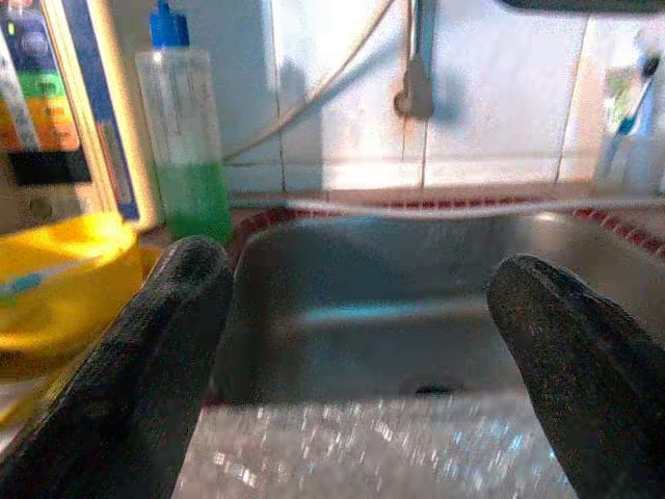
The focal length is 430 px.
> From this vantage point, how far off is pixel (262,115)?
about 52.5 cm
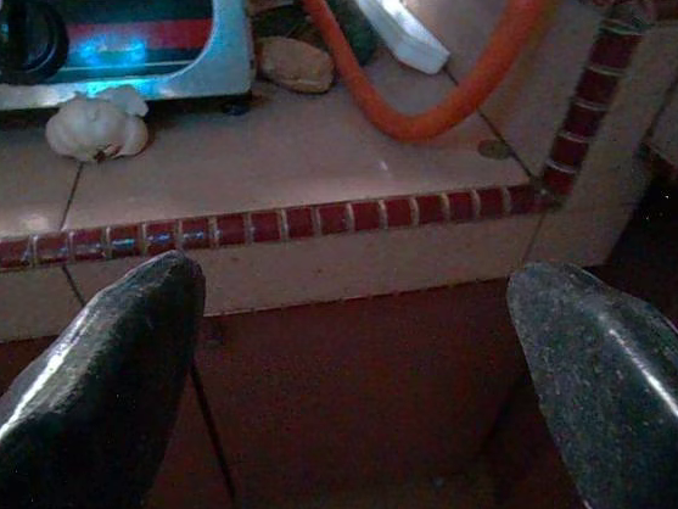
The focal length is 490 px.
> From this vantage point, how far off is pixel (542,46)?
about 28.5 cm
